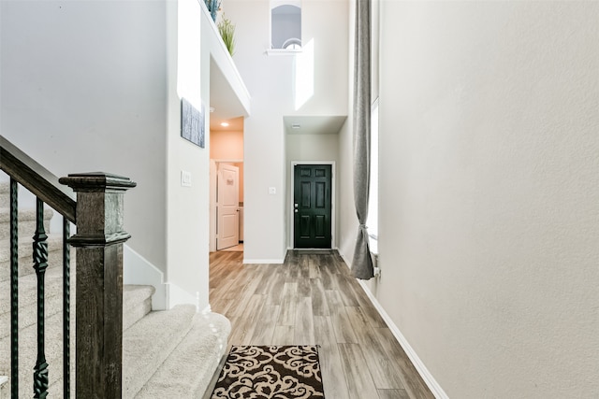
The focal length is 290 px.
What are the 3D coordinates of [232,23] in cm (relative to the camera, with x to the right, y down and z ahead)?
(-111, -293, 485)

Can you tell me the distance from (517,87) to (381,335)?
1.94m

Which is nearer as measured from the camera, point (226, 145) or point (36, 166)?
point (36, 166)

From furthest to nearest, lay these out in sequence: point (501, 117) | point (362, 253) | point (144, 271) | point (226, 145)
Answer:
point (226, 145)
point (362, 253)
point (144, 271)
point (501, 117)

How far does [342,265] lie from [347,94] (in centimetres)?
279

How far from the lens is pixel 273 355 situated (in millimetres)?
1985

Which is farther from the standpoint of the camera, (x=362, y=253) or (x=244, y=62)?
(x=244, y=62)

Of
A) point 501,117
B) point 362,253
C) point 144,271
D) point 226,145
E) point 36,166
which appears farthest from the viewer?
point 226,145

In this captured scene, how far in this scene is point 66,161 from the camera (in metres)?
2.03

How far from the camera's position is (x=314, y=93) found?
4801mm

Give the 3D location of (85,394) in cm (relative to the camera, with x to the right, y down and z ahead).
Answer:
(-60, 55, 81)

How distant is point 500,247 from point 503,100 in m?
0.55

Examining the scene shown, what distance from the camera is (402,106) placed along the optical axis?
7.29 ft

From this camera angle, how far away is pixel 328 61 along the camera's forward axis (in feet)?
15.8

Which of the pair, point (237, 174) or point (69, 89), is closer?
point (69, 89)

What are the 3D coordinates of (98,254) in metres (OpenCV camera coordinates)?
(-0.55, 0.15, 0.80)

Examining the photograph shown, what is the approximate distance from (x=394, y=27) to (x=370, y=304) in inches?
101

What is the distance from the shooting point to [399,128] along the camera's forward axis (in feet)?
7.57

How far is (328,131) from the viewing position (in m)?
5.82

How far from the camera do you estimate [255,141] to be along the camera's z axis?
4836 millimetres

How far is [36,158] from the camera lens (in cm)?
204

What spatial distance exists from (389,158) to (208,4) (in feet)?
7.24

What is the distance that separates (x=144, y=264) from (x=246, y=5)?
4657mm
